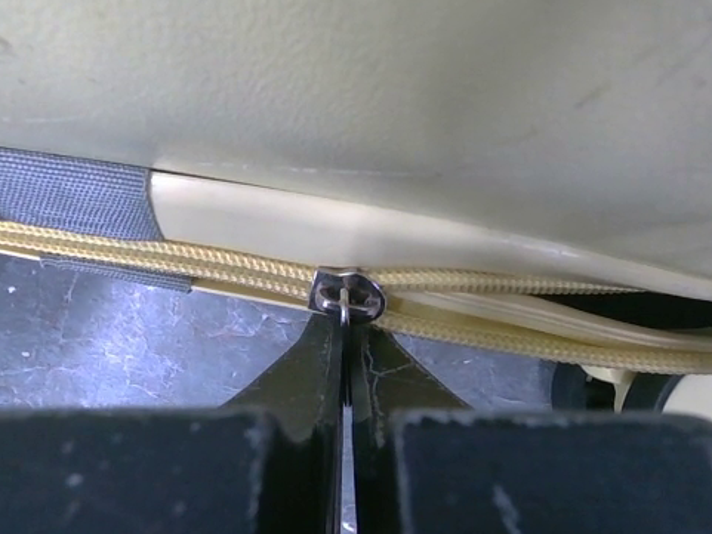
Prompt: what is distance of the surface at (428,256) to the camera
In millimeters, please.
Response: Approx. 99 millimeters.

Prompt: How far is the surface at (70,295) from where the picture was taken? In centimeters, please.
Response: Approx. 22.6 centimeters.

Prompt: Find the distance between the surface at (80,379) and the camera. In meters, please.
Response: Approx. 0.227 meters.

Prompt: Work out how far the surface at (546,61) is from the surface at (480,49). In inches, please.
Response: Approx. 0.3 inches.

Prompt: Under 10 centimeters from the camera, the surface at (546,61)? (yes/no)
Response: Yes.

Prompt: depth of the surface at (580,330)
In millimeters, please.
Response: Approx. 108 millimeters.

